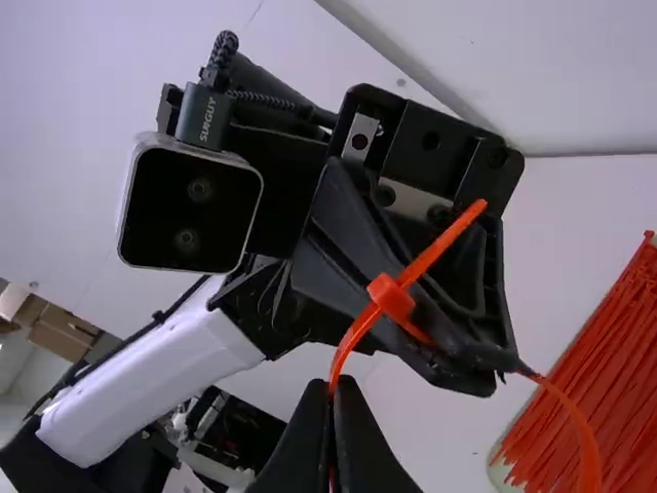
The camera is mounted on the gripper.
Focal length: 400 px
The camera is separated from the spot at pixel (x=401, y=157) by 146 millimeters.
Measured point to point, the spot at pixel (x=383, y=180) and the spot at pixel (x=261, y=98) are 94 millimeters apart.
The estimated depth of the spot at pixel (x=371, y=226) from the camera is 110 millimeters.
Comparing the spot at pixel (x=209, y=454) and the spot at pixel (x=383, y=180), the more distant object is the spot at pixel (x=209, y=454).
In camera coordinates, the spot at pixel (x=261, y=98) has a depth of 193 millimeters.
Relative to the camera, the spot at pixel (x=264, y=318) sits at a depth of 244 millimeters.
